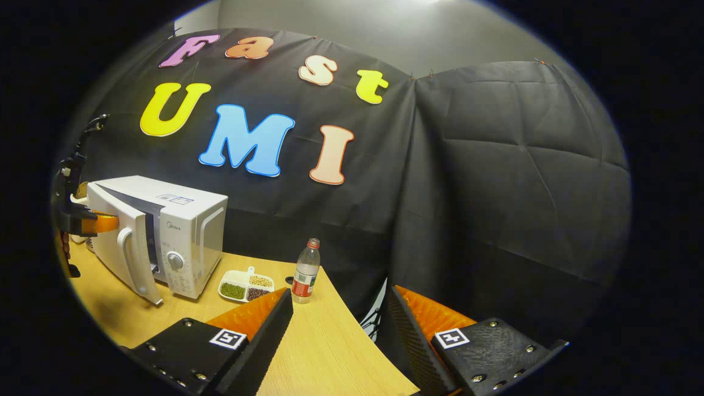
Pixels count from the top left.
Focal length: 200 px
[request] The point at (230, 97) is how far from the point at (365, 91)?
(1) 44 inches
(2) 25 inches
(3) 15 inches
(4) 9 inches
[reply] 2
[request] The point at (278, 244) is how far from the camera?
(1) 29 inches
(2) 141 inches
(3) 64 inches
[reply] 1
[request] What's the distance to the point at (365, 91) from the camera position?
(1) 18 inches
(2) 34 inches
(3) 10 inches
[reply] 2
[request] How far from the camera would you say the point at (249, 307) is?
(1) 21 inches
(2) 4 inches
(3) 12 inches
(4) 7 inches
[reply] 2
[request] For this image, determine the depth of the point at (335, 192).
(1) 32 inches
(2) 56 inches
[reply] 1
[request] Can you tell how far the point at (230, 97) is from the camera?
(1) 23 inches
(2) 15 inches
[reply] 1
